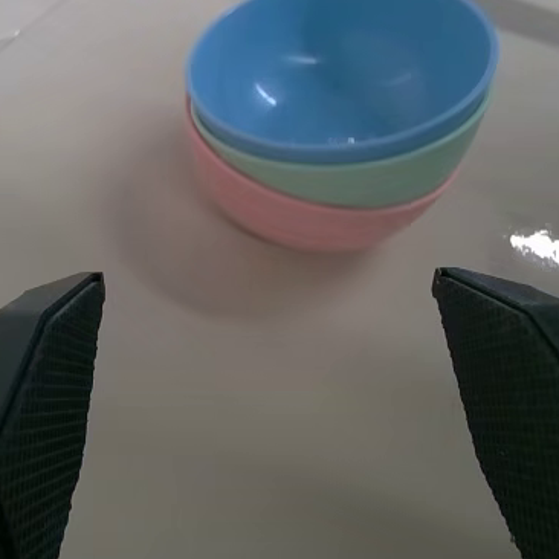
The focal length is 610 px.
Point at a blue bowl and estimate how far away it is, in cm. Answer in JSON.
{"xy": [332, 67], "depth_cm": 32.0}
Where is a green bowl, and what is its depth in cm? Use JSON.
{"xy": [396, 180], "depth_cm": 22.3}
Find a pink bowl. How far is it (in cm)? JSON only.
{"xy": [287, 220], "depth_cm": 24.0}
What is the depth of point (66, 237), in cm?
28.8
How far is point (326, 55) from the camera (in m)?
0.32
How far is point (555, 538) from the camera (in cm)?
6.8
